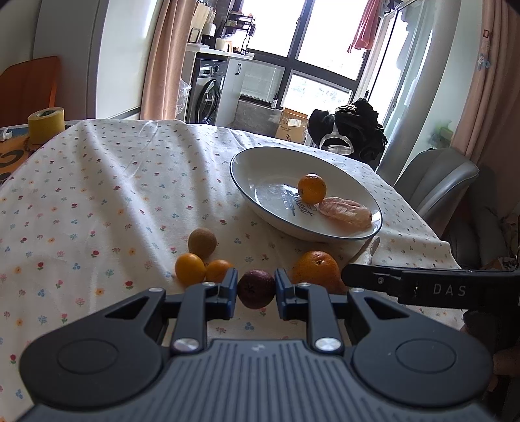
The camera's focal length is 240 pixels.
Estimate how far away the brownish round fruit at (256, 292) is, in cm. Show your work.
Physical size ≈ 2.3 cm
Edges: (256, 269), (256, 309)
Apparent size = 309 - 269 = 40 px
Distance from the camera = focal length · physical size / apparent size = 240 · 2.3 / 40 = 13.8 cm
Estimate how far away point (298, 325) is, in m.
0.180
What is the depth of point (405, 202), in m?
0.453
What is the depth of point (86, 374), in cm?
3.8
